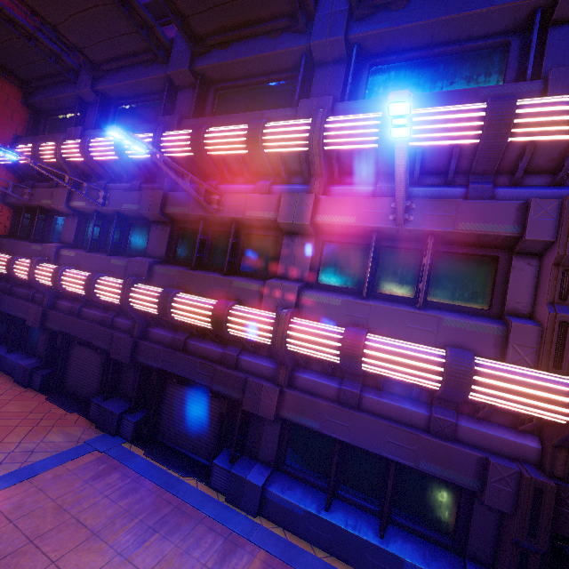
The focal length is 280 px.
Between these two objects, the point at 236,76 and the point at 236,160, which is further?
the point at 236,76

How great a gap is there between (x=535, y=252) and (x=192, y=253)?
8.62 meters

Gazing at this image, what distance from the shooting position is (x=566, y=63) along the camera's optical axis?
5.58m

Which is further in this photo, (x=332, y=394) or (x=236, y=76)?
(x=236, y=76)

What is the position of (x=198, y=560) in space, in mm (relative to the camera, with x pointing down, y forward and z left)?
(5185, 5344, 1611)

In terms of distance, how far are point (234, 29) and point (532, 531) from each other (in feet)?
43.1

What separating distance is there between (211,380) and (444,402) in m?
5.51

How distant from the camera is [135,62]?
32.9ft

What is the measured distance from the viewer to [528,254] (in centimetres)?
550

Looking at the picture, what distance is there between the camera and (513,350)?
197 inches

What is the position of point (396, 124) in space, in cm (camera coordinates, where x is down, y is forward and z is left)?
(-201, 356, -141)

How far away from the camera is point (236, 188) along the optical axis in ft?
27.1

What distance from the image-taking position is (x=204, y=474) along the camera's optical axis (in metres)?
7.69

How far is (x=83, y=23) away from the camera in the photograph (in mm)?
9203

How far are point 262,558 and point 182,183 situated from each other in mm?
8179

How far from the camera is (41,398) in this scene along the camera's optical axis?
10.1 m

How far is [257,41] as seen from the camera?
26.8 ft

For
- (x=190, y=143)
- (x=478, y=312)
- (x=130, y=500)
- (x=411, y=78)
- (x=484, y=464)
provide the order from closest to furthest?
1. (x=484, y=464)
2. (x=478, y=312)
3. (x=130, y=500)
4. (x=411, y=78)
5. (x=190, y=143)

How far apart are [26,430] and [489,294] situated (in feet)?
41.3

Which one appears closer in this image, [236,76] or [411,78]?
[411,78]

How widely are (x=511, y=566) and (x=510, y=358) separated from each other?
3384 mm

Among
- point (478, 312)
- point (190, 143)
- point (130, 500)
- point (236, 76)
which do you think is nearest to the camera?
point (478, 312)

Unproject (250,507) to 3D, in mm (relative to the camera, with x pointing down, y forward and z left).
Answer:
(5189, 6629, 798)
